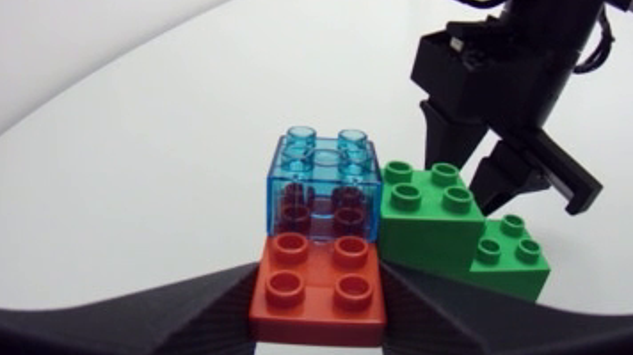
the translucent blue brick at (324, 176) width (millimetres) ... 31
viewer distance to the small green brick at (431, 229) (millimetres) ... 110
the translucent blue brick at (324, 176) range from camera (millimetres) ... 110
